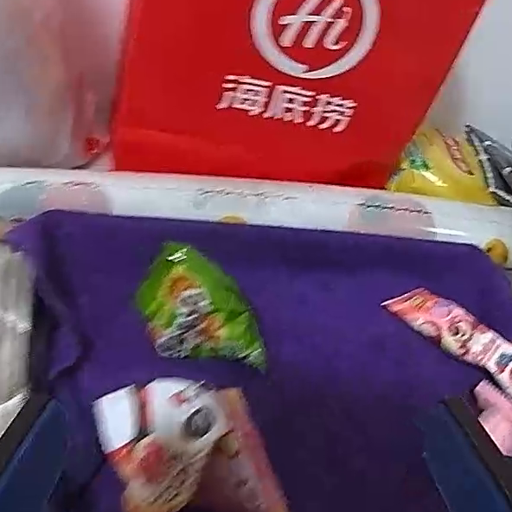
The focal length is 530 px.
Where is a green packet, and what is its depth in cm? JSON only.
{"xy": [195, 310], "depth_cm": 26.0}
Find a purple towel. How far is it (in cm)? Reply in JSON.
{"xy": [349, 376], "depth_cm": 30.7}
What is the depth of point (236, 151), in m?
0.38
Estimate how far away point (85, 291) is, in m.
0.29
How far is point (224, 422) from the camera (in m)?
0.20
